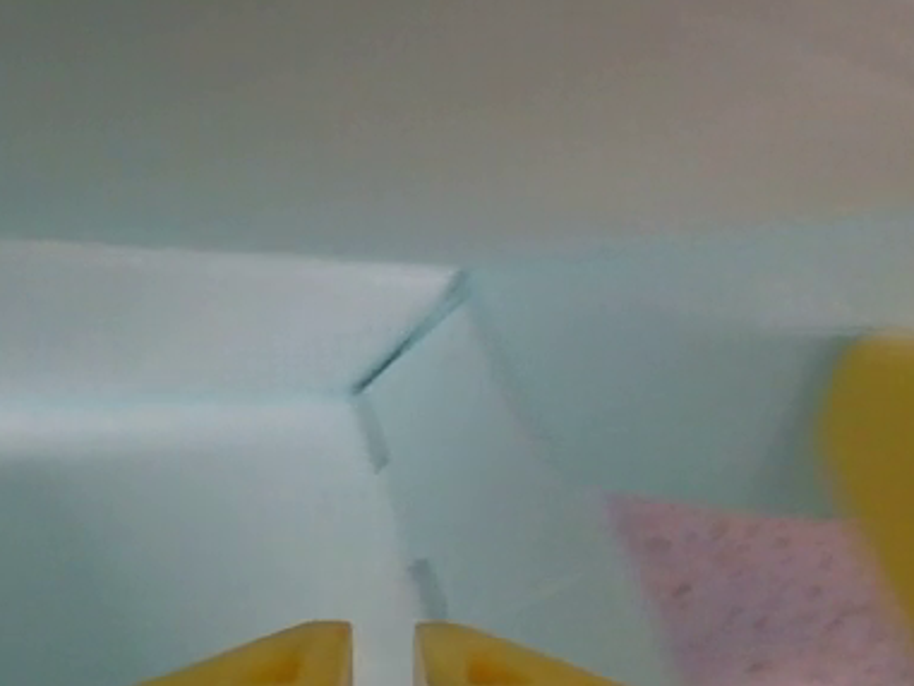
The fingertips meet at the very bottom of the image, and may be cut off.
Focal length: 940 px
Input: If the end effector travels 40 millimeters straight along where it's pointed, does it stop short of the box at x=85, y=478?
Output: Yes
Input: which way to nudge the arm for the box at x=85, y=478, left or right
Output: Left
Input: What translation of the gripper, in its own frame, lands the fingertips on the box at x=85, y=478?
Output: Left: 50 millimeters, down: 20 millimeters, forward: 60 millimeters
